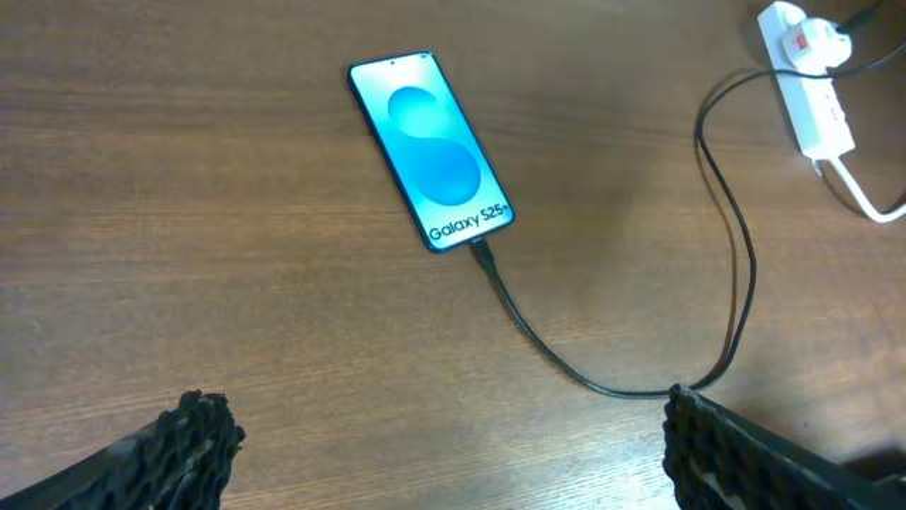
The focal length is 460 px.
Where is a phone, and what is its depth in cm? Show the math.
Position in the image: (445, 177)
Endpoints: (385, 59), (475, 239)
Size in the image = sqrt((475 - 385)**2 + (239 - 59)**2) = 201 px
True size ~ 15.5 cm
Distance from the camera = focal length * true size / size in the image = 460 * 15.5 / 201 = 35.5 cm
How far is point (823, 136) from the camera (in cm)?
50.7
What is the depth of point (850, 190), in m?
0.533
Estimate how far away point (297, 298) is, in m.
0.286
